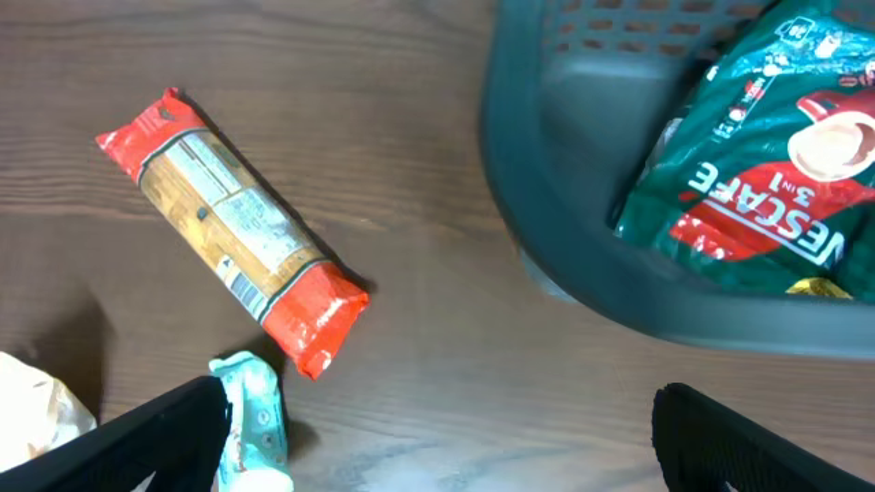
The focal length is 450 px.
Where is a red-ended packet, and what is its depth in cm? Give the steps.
Position in the image: (293, 289)
Endpoints: (204, 259), (273, 198)
Size in the image = sqrt((273 - 204)^2 + (259 - 198)^2) = 92 px
Actual size: about 7.9 cm
Distance = focal length * actual size / size in the image = 450 * 7.9 / 92 = 38.6 cm
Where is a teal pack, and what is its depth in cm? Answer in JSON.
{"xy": [748, 204], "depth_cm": 32.4}
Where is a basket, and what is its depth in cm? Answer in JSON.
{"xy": [599, 60], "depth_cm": 41.4}
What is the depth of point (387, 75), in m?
0.455
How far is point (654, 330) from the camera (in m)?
0.123
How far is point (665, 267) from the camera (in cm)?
36.9
